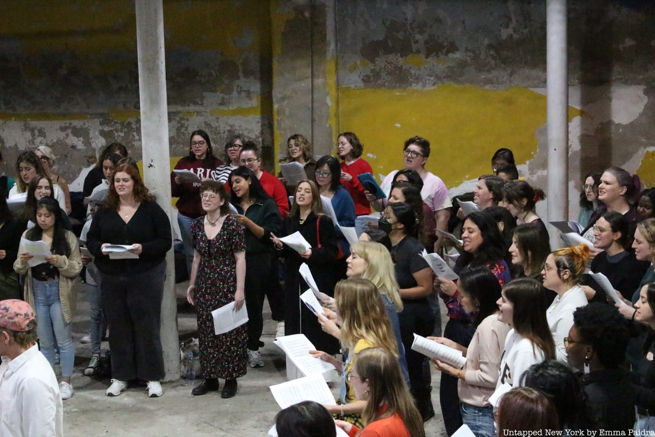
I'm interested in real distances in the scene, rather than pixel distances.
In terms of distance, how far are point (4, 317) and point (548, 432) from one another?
2.40 metres

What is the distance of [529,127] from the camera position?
398 inches

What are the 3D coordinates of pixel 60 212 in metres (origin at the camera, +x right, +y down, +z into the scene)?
(-2.08, -0.05, 5.95)

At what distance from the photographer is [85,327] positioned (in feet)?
25.5

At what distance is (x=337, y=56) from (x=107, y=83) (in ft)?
10.3

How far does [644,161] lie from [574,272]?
660 centimetres

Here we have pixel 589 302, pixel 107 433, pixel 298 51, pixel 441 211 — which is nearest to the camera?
pixel 589 302

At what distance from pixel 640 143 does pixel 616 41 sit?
138 cm

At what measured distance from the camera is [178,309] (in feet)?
27.4

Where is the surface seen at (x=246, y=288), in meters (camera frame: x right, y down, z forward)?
(-0.68, 0.59, 6.39)

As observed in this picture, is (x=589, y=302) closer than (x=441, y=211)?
Yes

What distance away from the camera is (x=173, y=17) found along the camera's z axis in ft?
33.7

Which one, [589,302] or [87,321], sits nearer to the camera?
[589,302]

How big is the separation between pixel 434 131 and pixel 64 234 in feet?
18.4

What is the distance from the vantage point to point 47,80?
10.4m

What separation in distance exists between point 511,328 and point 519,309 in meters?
0.29

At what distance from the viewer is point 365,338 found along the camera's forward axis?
12.5 ft

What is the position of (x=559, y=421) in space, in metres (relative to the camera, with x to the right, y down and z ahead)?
(0.84, 0.74, 2.78)

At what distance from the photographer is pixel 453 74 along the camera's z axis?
10.1m

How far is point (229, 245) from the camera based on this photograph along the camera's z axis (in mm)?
5777

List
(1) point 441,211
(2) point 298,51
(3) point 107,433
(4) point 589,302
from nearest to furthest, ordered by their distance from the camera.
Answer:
(4) point 589,302 → (3) point 107,433 → (1) point 441,211 → (2) point 298,51

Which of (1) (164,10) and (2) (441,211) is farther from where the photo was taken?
(1) (164,10)

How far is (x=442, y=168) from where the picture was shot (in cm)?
1020
